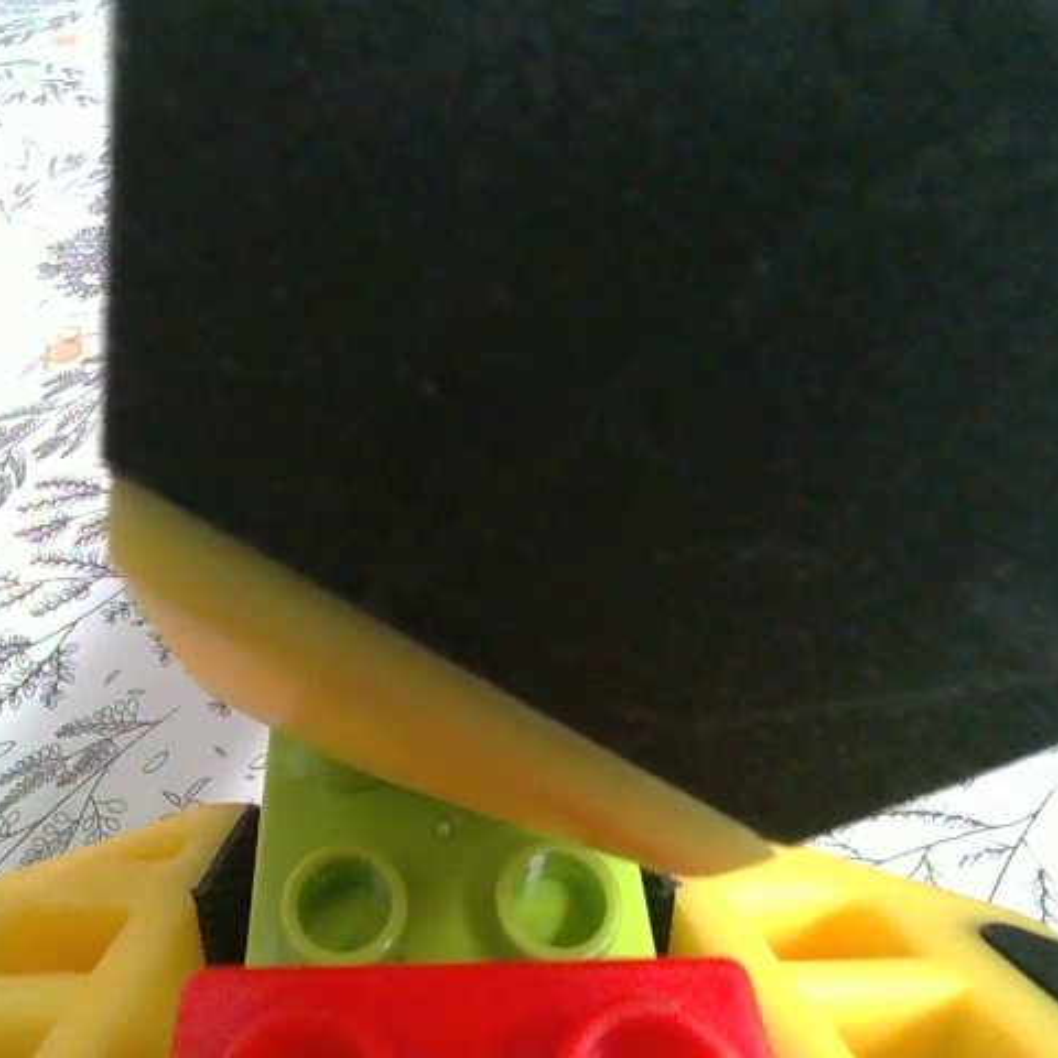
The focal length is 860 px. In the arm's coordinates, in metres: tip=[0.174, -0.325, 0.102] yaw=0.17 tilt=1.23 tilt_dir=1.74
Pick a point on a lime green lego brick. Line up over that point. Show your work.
Lime green lego brick: at (373, 871)
Spot straight below the gripper: (431, 1052)
Offset right in the image ≈ -0.005 m
Offset up in the image ≈ -0.013 m (as if seen from straight overhead; perspective puts the point's pixel above the landing spot)
Image right, in the arm's axes = (cos(yaw), sin(yaw)) = (cos(0.17), sin(0.17)) = (0.986, 0.169)
Image up, in the arm's axes = (-sin(yaw), cos(yaw)) = (-0.169, 0.986)
Move = offset right × image right + offset up × image up = -0.005 × (0.986, 0.169) + (-0.013) × (-0.169, 0.986) = (-0.003, -0.014) m
New position = tip + move = (0.174, -0.325) + (-0.003, -0.014) = (0.171, -0.339) m
Distance to move = √((-0.003)² + (-0.014)²) = 0.014 m
Lined up already (within 0.02 m)? 0.014 < 0.02, so yes
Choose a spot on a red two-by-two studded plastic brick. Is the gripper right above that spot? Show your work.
Red two-by-two studded plastic brick: at (662, 1008)
Spot straight below the gripper: (431, 1052)
Offset right in the image ≈ 0.014 m
Offset up in the image ≈ -0.026 m (as if seen from straight overhead; perspective puts the point's pixel above the landing spot)
Image right, in the arm's axes = (cos(yaw), sin(yaw)) = (cos(0.17), sin(0.17)) = (0.986, 0.169)
Image up, in the arm's axes = (-sin(yaw), cos(yaw)) = (-0.169, 0.986)
Move = offset right × image right + offset up × image up = 0.014 × (0.986, 0.169) + (-0.026) × (-0.169, 0.986) = (0.018, -0.023) m
New position = tip + move = (0.174, -0.325) + (0.018, -0.023) = (0.192, -0.348) m
Distance to move = √(0.018² + (-0.023)²) = 0.029 m
Lined up (within 0.02 m)? 0.029 ≥ 0.02, so no
